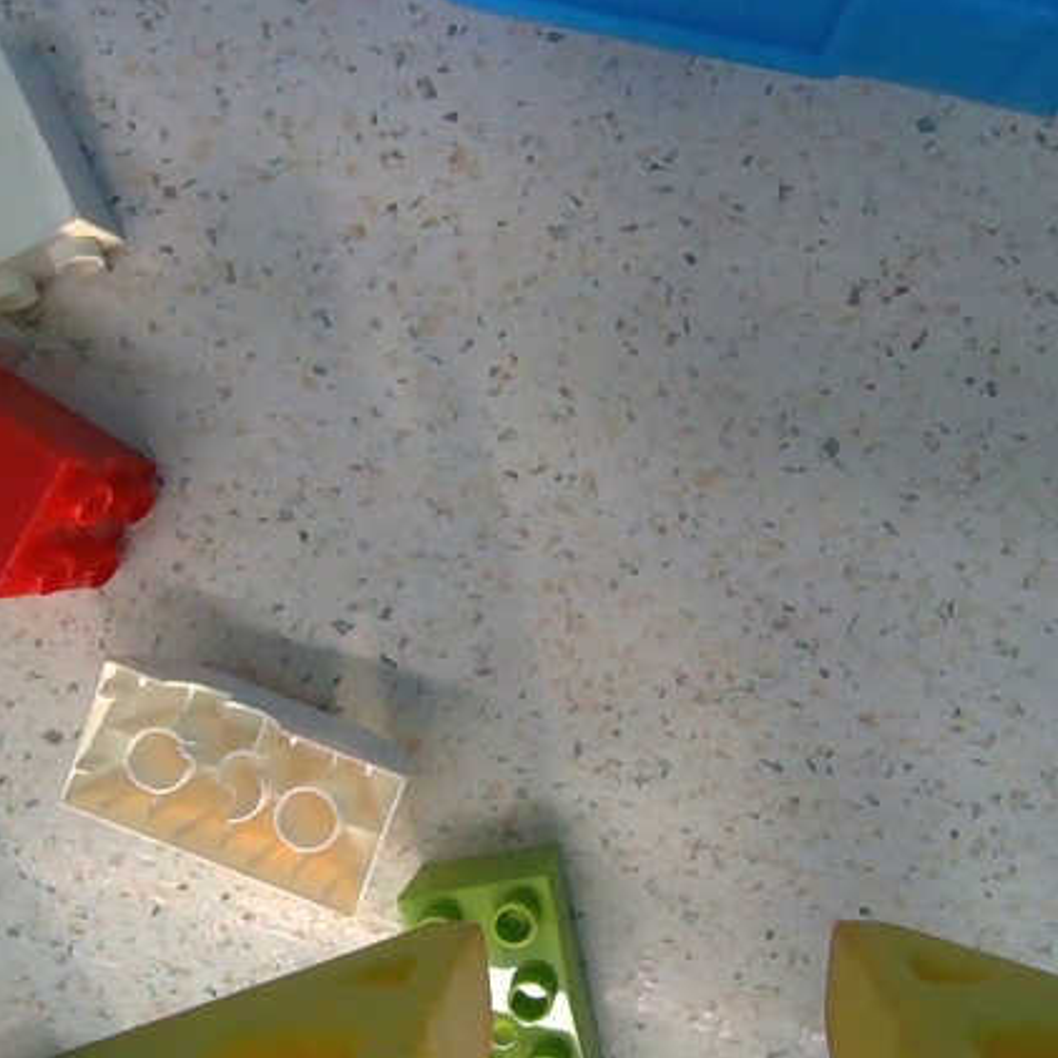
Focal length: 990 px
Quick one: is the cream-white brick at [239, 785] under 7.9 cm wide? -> yes
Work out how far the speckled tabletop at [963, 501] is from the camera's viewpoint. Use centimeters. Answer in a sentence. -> Measured from the camera, the speckled tabletop at [963, 501] is 20.5 cm away.
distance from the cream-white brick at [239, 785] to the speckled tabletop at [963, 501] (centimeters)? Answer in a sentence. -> The vector from the cream-white brick at [239, 785] to the speckled tabletop at [963, 501] has a length of 15.8 cm.
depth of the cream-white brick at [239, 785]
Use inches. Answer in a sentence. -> The cream-white brick at [239, 785] has a depth from the camera of 7.6 in.
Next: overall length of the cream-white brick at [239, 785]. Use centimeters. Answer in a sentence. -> At full length, the cream-white brick at [239, 785] measures close to 6.3 cm.
